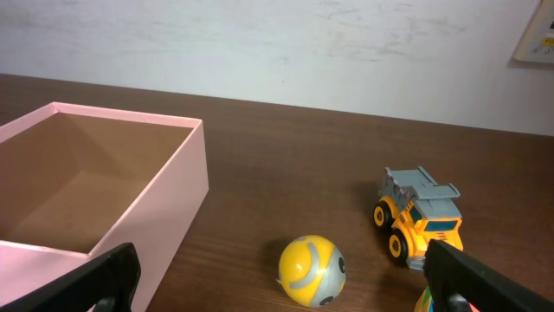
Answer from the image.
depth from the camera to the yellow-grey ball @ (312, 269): 22.1 centimetres
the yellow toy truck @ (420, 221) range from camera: 26.2 centimetres
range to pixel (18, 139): 29.2 centimetres
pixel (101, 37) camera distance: 61.0 centimetres
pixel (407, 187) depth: 28.6 centimetres
